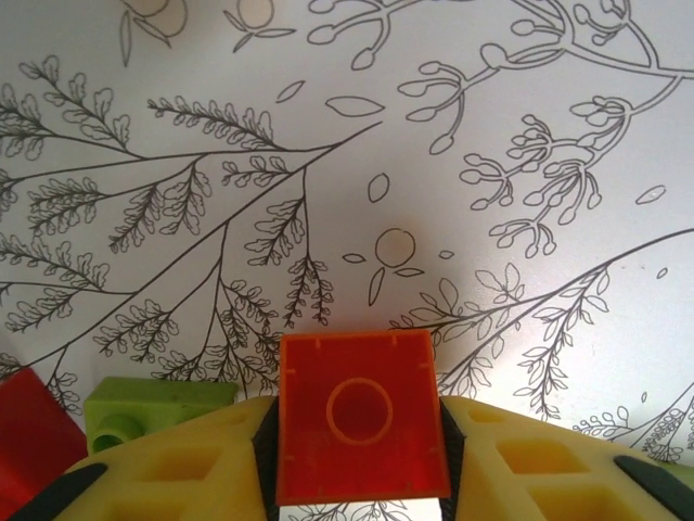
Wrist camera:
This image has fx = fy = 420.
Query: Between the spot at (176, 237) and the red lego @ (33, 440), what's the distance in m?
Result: Straight line: 0.053 m.
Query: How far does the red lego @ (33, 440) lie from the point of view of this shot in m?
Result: 0.090 m, roughly.
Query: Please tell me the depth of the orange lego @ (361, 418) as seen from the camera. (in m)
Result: Close to 0.083 m.
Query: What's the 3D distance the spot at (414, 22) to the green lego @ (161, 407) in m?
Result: Looks like 0.095 m.
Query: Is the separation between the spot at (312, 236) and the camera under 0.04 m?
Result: no
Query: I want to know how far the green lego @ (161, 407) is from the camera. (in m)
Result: That's 0.091 m.
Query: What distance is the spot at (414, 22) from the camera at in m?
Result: About 0.081 m from the camera.
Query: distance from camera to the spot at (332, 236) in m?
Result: I'd say 0.093 m.
